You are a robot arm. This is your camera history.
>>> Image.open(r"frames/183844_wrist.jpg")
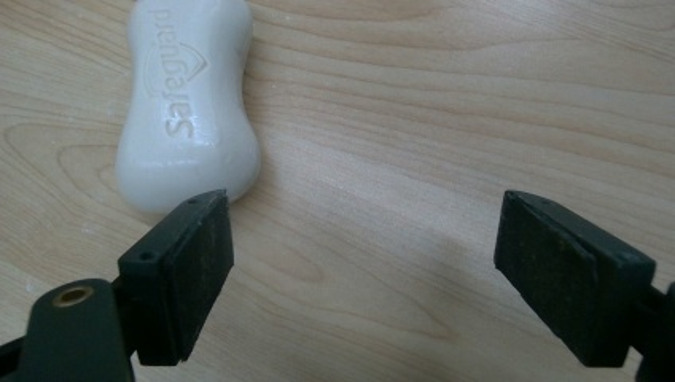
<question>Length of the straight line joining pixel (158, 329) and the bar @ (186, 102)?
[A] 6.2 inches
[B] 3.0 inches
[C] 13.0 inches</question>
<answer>B</answer>
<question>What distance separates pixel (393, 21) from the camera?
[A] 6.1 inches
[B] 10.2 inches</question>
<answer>A</answer>
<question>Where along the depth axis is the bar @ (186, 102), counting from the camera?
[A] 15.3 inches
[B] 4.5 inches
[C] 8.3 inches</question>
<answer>B</answer>
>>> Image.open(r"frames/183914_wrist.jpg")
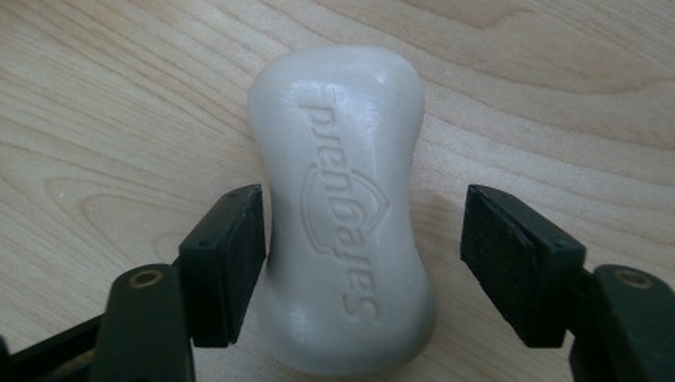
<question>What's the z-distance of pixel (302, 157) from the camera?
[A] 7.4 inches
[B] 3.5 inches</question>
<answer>B</answer>
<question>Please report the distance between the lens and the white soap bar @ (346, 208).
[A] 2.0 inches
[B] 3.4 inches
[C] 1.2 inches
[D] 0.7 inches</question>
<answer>B</answer>
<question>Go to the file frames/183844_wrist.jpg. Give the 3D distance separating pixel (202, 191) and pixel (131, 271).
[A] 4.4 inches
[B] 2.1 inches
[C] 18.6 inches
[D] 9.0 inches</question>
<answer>B</answer>
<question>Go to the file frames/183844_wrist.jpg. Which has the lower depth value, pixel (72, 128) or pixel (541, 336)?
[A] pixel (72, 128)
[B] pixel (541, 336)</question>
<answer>B</answer>
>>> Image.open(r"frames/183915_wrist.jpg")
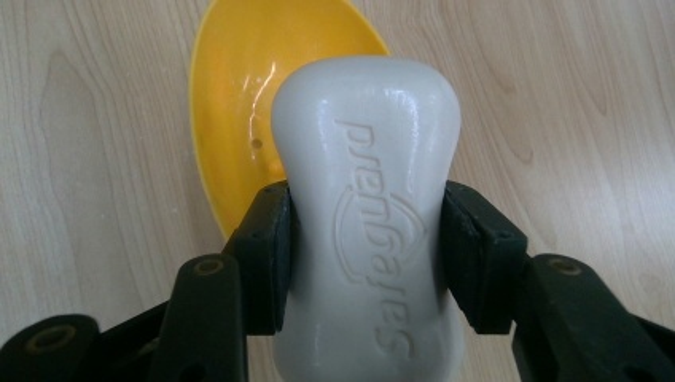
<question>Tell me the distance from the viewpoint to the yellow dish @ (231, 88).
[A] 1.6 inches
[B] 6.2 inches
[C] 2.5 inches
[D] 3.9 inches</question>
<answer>B</answer>
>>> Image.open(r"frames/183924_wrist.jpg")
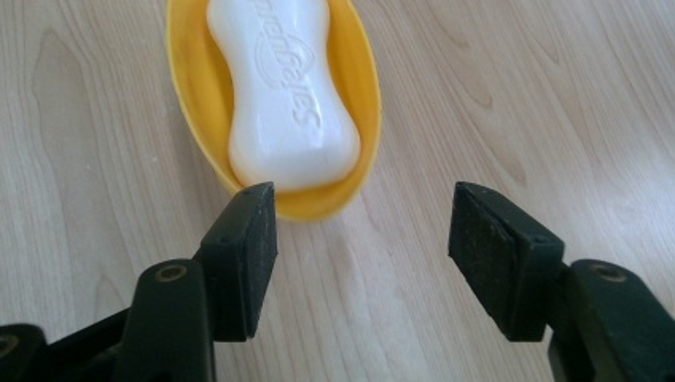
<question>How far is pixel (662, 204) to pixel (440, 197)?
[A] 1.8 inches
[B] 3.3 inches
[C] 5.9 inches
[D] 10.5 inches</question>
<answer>C</answer>
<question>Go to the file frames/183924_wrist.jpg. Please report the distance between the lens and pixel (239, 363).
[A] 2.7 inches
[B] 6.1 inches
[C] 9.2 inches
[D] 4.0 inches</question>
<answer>B</answer>
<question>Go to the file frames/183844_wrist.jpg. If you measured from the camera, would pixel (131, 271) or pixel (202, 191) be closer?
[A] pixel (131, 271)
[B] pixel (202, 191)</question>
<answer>A</answer>
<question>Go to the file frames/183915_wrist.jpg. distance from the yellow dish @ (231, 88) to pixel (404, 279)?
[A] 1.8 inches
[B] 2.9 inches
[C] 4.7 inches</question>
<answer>C</answer>
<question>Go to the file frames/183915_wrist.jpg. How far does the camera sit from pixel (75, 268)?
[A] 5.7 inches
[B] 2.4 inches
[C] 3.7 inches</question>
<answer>A</answer>
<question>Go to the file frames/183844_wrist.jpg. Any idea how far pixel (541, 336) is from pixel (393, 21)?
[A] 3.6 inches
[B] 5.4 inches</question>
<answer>B</answer>
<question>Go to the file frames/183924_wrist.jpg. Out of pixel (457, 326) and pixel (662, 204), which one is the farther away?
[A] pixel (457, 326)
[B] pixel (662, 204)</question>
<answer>B</answer>
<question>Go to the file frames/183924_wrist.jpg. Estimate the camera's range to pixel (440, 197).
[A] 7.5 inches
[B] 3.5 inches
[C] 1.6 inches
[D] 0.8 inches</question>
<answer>A</answer>
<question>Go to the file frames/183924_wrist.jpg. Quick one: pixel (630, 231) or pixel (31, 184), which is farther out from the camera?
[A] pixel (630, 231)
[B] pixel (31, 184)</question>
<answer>A</answer>
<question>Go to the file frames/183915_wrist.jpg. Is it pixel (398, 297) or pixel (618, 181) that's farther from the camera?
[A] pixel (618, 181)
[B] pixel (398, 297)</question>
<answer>A</answer>
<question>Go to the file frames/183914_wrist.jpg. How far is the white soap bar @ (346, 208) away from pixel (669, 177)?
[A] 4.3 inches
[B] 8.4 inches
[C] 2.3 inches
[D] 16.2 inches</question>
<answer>A</answer>
